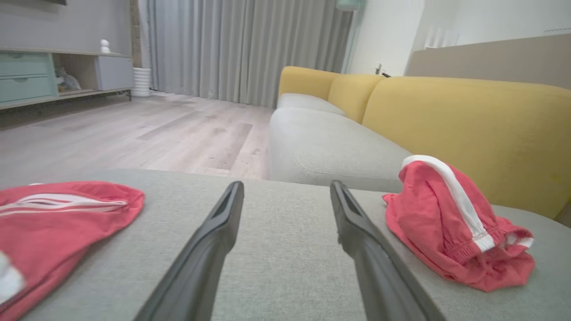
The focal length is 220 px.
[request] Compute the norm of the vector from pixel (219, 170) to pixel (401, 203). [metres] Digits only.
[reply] 1.127
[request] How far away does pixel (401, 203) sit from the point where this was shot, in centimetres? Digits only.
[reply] 26.4
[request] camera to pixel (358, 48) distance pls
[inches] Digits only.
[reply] 109.4
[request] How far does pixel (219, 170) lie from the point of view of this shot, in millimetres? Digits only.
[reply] 1262
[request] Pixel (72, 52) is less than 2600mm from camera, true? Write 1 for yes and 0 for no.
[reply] 1
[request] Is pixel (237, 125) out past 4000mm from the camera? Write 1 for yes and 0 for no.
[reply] 0
